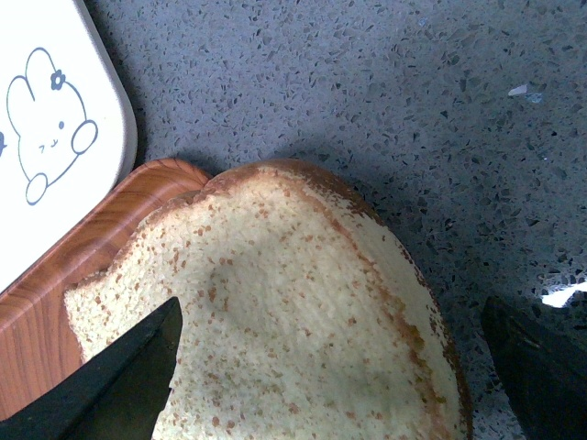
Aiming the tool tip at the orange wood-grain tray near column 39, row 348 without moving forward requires 14.6cm to the left and 8.7cm down.
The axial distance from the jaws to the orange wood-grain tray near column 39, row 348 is 6.0cm.
